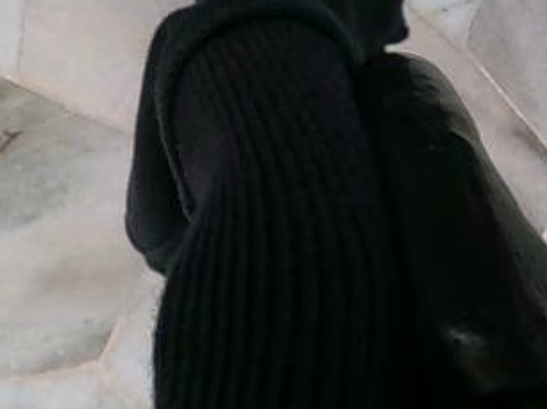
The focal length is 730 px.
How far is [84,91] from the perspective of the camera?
0.739 m

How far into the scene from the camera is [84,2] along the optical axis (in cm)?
75.9

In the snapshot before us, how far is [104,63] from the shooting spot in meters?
0.743

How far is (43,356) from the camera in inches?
27.25

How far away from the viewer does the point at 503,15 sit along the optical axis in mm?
708

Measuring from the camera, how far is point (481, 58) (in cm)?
70.3

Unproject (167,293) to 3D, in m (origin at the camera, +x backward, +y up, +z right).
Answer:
(-0.067, -0.008, -0.010)

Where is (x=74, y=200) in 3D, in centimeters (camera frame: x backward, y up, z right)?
(-71.8, 0.4, -19.9)

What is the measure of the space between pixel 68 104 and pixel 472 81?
1.330 feet

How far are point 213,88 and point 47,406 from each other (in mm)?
676

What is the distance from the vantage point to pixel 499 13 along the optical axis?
2.326 feet

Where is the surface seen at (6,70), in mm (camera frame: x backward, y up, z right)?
(-754, 143, -285)

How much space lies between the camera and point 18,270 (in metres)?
0.710

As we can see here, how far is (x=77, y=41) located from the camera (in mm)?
751
